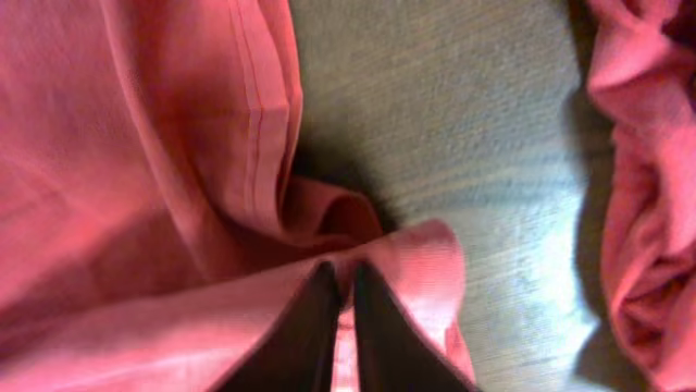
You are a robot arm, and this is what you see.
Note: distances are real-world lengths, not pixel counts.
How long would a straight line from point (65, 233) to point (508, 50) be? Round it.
23 cm.

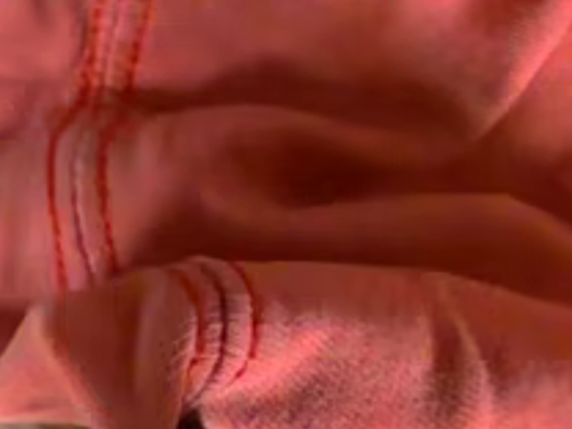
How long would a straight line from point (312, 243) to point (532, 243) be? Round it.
4 cm.

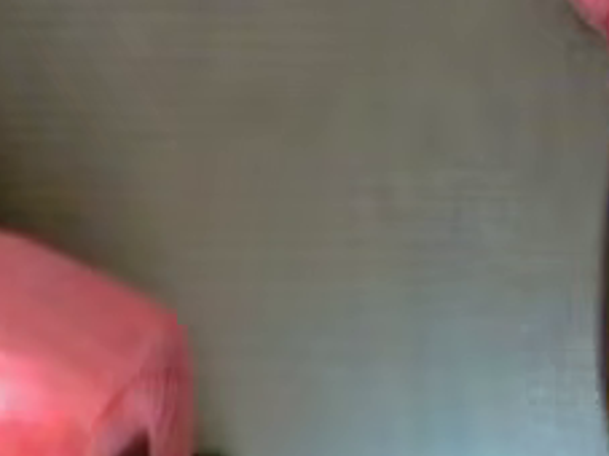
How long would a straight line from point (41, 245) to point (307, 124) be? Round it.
7 cm.

